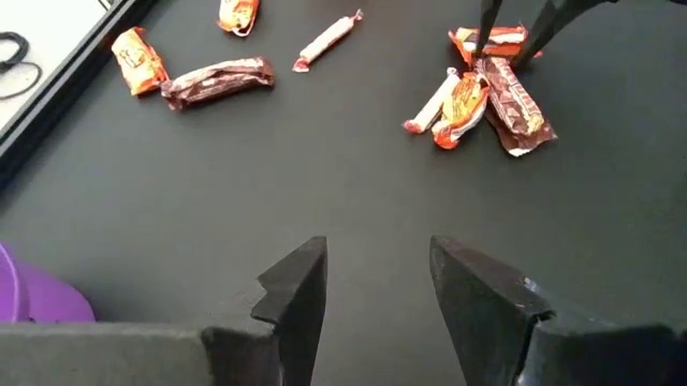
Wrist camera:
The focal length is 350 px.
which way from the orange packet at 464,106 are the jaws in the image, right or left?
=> left
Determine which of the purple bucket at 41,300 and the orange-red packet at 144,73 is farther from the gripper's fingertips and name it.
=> the orange-red packet
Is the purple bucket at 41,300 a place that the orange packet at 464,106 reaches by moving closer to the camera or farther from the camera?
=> closer
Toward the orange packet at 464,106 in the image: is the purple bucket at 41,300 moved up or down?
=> up
